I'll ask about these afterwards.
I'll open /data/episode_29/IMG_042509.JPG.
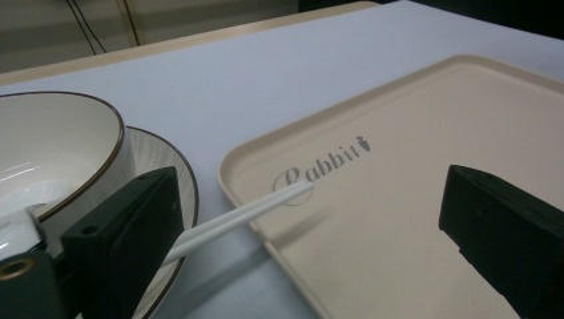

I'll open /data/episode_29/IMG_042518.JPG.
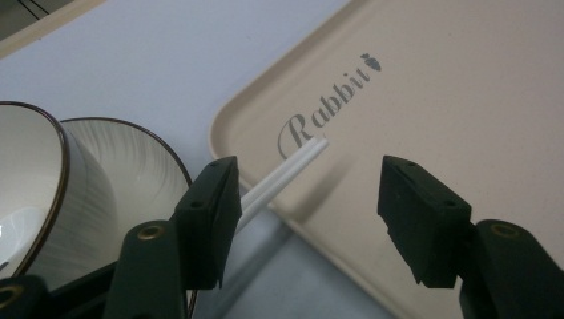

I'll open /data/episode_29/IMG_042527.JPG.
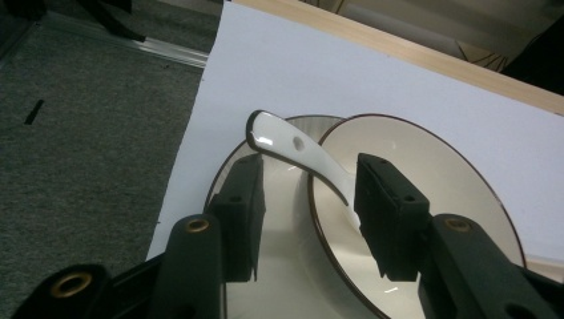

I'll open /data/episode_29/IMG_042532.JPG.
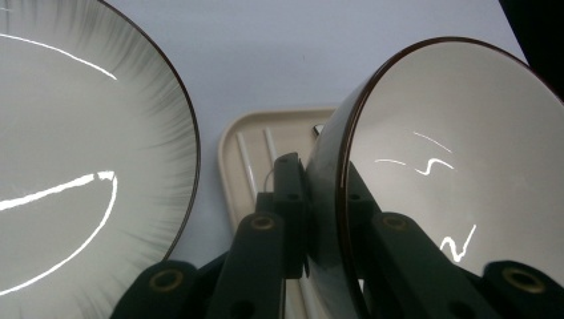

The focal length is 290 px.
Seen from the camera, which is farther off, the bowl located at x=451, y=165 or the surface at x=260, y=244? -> bowl located at x=451, y=165
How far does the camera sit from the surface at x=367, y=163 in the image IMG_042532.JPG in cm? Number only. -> 14.8
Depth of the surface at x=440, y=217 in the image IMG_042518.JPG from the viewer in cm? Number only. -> 6.7
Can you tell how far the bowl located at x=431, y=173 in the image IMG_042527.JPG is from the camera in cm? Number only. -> 17.7
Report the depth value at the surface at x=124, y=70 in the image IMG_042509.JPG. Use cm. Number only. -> 34.3
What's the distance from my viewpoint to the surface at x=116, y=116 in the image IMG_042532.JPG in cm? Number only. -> 16.0
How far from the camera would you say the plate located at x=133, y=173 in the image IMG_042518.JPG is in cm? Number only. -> 16.9
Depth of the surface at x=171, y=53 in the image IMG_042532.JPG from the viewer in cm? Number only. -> 19.4
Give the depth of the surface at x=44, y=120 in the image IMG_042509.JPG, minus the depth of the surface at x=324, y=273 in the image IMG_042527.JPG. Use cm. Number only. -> 4.9
